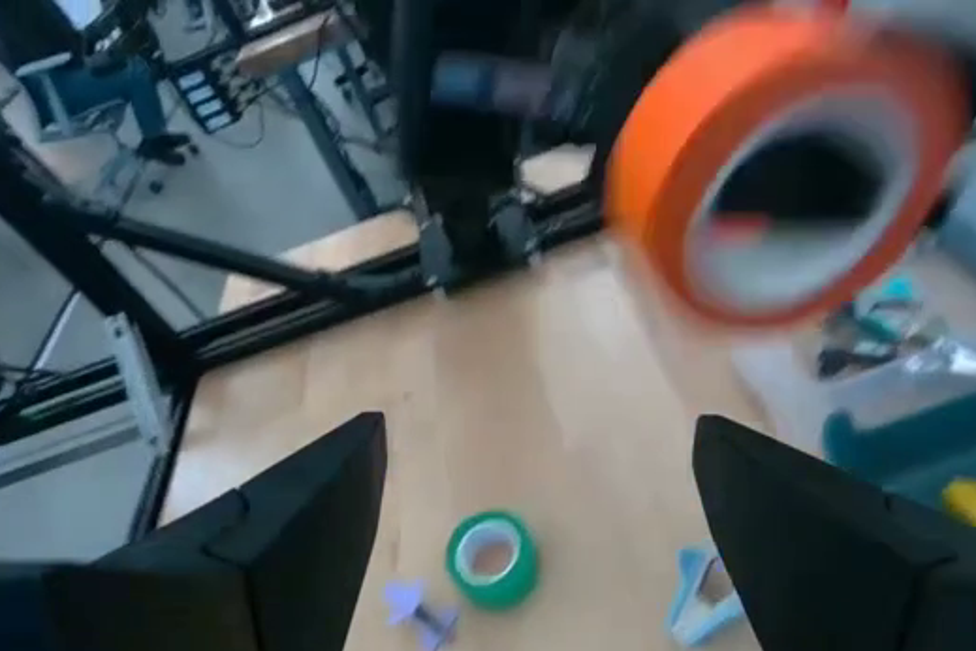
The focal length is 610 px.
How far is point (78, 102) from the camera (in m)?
2.492
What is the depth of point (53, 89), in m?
2.427
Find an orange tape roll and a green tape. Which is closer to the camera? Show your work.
Orange tape roll: at (785, 74), depth ≈ 10.2 cm
Green tape: at (497, 582), depth ≈ 39.3 cm
Depths: 10.2 < 39.3
Closer: orange tape roll
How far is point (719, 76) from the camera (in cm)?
10.8
